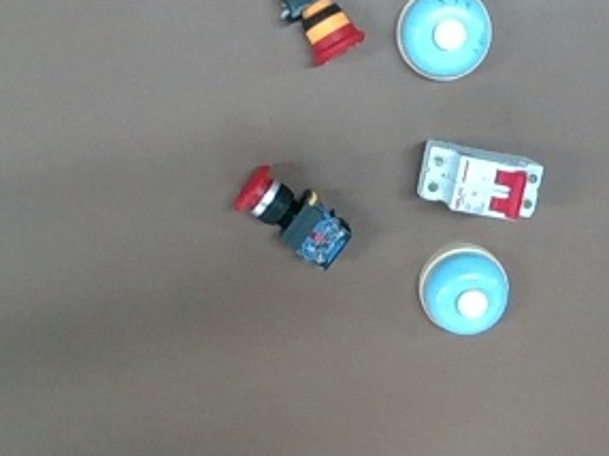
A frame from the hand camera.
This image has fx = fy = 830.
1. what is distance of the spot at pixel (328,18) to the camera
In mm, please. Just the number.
530
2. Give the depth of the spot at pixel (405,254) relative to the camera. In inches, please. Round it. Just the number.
23
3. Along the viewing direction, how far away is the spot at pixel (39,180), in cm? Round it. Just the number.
59
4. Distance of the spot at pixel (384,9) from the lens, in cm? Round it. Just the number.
56
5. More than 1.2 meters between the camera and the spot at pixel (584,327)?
Nope.
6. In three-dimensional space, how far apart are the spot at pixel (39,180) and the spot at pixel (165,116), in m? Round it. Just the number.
0.10
